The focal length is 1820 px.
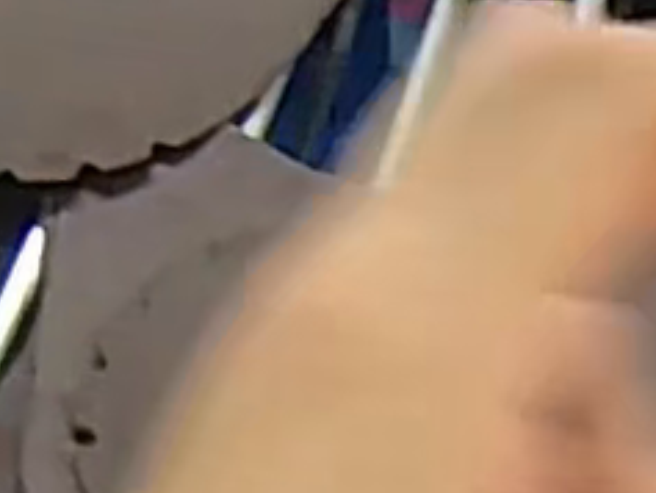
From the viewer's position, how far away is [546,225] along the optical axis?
203mm

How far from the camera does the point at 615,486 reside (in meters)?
0.210

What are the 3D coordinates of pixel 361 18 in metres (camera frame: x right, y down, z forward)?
(0.014, -0.096, 0.767)

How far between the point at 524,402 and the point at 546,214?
21mm

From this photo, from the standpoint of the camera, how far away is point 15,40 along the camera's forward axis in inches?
29.46

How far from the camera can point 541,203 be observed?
0.668 feet

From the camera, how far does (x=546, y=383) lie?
202mm

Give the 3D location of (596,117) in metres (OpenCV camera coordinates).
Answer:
(0.030, -0.015, 0.209)

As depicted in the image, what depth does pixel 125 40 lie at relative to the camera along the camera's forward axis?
759mm

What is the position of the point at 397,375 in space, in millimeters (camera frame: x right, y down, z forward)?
(7, 14, 196)

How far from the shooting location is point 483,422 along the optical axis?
198 mm

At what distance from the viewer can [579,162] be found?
0.207 metres

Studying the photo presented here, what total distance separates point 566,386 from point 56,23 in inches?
22.96

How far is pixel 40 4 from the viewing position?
764 millimetres
